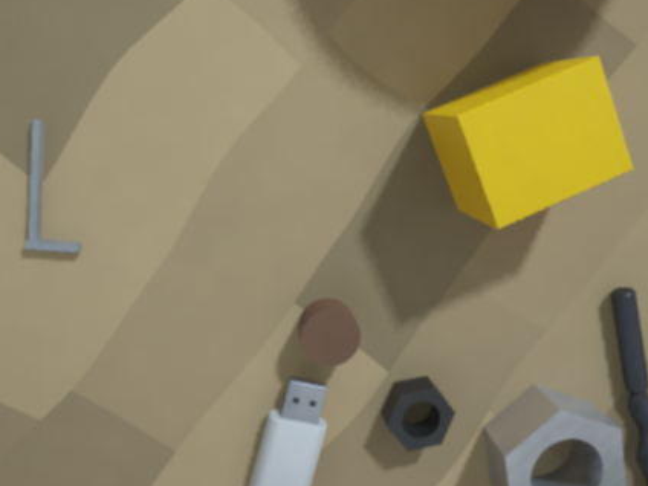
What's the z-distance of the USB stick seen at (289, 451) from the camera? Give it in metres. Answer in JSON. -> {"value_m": 0.211}
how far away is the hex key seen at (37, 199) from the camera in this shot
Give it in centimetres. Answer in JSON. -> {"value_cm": 19.3}
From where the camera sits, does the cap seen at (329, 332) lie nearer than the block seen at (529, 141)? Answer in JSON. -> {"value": false}
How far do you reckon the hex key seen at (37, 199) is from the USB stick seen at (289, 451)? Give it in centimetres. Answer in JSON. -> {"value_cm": 10.4}
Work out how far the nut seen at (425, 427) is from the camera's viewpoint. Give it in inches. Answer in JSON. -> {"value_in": 8.6}
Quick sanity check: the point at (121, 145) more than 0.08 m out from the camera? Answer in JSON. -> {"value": true}
